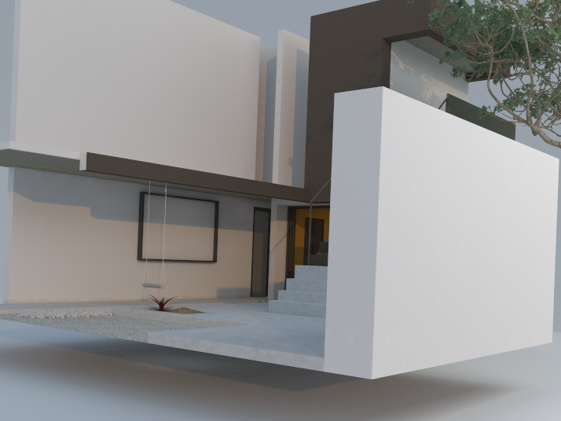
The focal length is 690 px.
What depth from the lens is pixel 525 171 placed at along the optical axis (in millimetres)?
7920

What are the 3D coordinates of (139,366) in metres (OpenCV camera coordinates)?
(-1.97, 2.18, 9.69)

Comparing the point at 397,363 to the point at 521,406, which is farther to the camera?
the point at 521,406

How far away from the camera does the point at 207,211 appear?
1448 cm

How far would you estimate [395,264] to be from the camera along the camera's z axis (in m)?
5.75

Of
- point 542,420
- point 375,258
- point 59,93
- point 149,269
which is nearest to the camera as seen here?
point 375,258

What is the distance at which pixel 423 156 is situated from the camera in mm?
6122

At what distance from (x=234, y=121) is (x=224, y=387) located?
26.2ft

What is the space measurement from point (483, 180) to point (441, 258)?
118cm

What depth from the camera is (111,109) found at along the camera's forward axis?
12.8 metres

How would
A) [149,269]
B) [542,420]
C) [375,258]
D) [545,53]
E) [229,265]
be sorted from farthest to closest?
1. [229,265]
2. [149,269]
3. [545,53]
4. [542,420]
5. [375,258]

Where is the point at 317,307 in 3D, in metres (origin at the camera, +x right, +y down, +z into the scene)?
(0.53, 1.41, 9.97)

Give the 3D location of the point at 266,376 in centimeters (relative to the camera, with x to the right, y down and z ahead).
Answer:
(-18, 222, 916)

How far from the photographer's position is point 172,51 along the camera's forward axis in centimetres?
1391

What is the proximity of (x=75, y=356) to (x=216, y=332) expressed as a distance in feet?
12.8

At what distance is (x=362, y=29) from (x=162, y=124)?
4247 mm

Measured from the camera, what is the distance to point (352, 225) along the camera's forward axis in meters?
5.71

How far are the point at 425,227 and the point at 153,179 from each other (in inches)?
232

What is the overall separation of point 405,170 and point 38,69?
796cm

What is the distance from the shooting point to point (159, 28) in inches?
538

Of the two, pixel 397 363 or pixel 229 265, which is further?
pixel 229 265

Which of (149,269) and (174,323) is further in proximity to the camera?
(149,269)

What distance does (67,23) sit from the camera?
12.2 meters
